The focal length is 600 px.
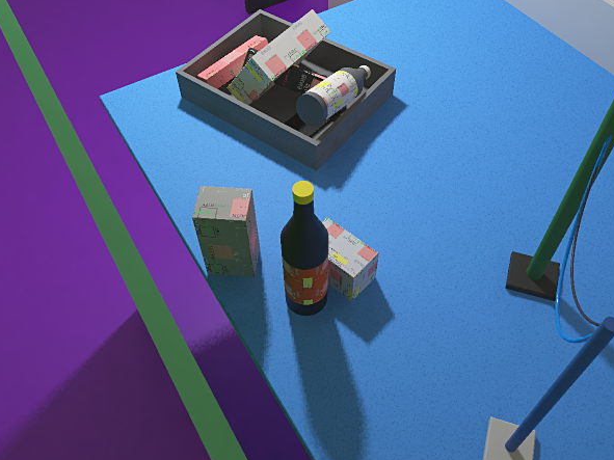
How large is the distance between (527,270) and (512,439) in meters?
0.328

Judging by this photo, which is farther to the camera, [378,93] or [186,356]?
[378,93]

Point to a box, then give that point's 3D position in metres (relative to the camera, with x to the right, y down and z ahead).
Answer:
(230,63), at (-0.178, -0.385, 1.379)

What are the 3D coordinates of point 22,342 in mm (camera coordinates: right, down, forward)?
(-988, 389, 2055)

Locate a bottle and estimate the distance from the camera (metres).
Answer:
(304, 254), 0.908 metres

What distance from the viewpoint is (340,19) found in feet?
5.212

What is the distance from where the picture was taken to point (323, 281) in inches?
39.17

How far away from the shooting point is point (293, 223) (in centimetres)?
89.0

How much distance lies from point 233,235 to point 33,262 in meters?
1.553

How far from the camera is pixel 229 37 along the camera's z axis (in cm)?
143.2

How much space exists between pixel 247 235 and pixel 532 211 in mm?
578

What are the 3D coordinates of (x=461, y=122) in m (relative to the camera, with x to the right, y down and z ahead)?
(0.346, -0.242, 1.346)

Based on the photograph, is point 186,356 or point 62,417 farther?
point 62,417

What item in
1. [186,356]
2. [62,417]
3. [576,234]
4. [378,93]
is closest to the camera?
[186,356]

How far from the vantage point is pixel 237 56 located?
1.390m

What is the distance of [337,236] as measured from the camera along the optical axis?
3.491 feet

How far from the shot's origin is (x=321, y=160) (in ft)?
4.131

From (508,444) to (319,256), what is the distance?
1.288 feet

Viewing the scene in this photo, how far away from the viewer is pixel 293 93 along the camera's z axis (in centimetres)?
140.9
